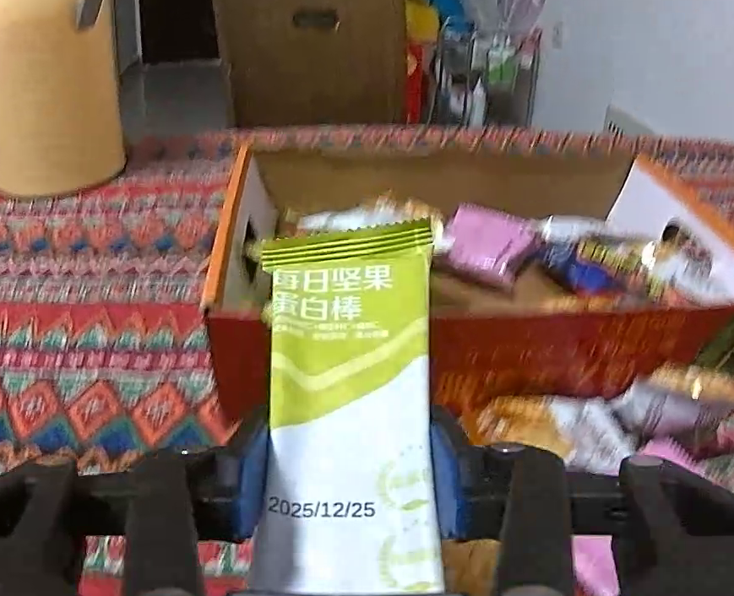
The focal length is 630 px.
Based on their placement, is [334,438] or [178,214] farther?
[178,214]

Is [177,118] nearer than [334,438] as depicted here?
No

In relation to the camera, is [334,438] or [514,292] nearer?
[334,438]

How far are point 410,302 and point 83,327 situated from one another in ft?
0.924

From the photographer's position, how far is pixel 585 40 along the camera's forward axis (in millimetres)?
1704

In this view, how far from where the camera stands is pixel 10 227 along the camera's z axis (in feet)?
1.607

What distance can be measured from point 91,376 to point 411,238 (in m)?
0.236

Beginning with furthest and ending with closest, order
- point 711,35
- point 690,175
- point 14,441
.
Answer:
point 711,35, point 690,175, point 14,441

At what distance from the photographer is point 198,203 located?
535 mm

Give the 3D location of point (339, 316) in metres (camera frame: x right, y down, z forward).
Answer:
(-0.007, 0.005, 0.166)

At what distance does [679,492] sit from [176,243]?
17.22 inches

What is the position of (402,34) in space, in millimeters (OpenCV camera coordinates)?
(74, -533, 1202)

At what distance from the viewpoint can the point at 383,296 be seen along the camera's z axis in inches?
6.67

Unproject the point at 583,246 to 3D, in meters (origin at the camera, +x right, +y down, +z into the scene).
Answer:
(0.142, -0.033, 0.399)

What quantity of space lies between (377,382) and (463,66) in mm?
2162

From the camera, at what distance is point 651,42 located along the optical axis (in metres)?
1.364

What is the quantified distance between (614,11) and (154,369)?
64.67 inches

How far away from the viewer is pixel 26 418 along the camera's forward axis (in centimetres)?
30.1

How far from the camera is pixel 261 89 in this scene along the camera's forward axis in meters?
1.138

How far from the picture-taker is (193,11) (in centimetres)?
432.0

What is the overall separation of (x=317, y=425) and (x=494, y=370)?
0.178 meters

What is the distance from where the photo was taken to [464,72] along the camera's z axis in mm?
2100

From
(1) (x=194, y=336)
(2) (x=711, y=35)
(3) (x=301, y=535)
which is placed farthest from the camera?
(2) (x=711, y=35)
